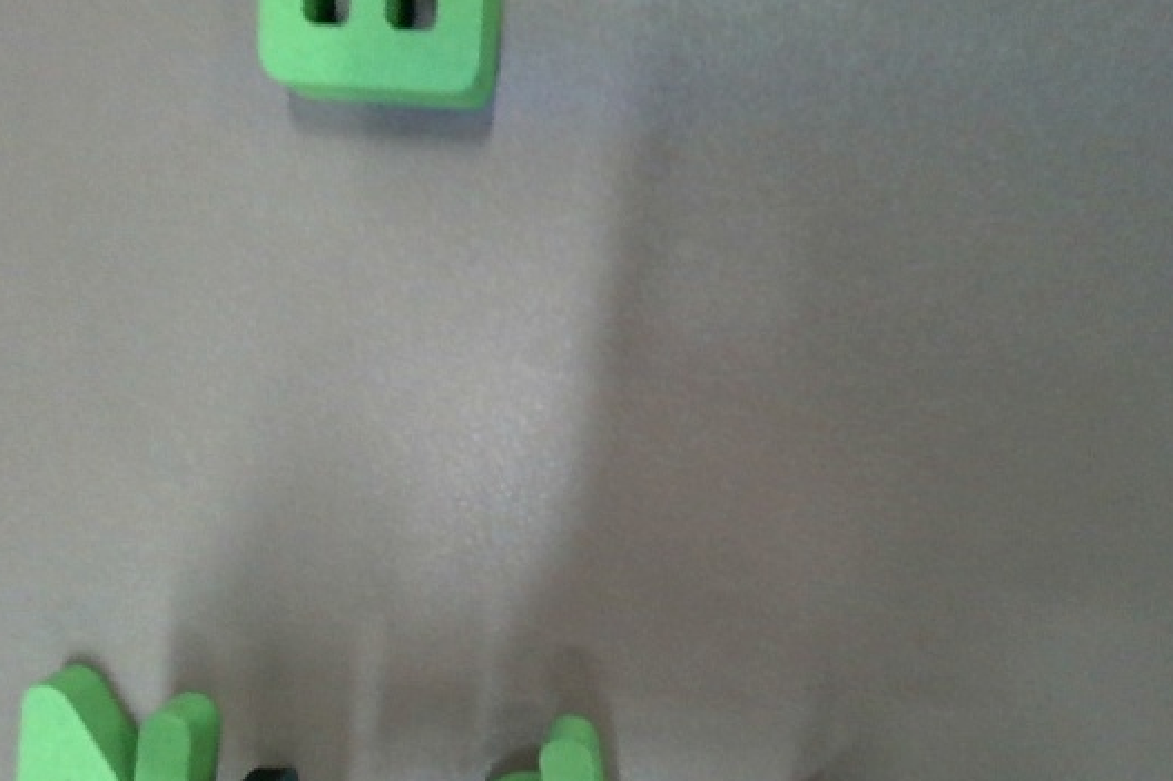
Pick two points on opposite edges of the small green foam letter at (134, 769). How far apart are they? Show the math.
True size ~ 3.2 cm
Endpoints: (17, 759), (215, 776)
Size in pixels = sqrt((215 - 17)**2 + (776 - 759)**2) = 199 px
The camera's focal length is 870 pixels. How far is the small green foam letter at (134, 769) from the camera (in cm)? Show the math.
Distance from the camera = focal length * true size / size in pixels = 870 * 3.2 / 199 = 14.0 cm
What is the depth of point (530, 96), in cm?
12.1
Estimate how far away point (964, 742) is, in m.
0.129
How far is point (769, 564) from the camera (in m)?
0.128
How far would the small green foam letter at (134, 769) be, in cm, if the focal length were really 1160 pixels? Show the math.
Distance from the camera = focal length * true size / size in pixels = 1160 * 3.2 / 199 = 18.7 cm
